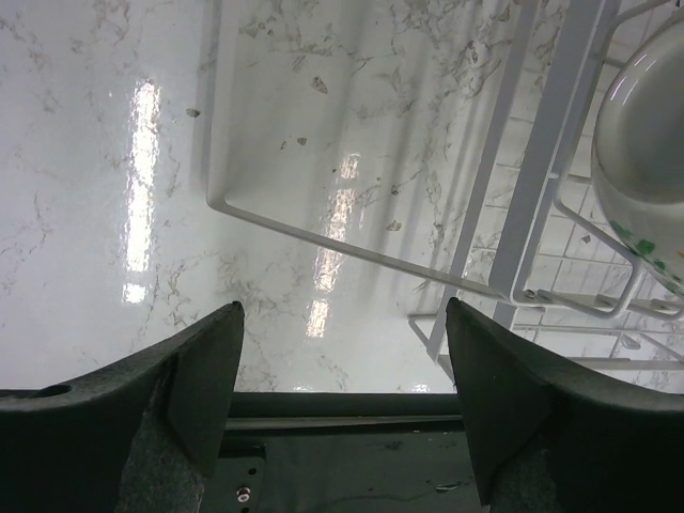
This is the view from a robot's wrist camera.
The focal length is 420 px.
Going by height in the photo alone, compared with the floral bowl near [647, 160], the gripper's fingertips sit lower.
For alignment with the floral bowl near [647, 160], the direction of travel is right.
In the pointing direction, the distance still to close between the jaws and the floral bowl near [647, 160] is 2.0 centimetres.
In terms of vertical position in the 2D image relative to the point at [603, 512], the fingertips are further up.
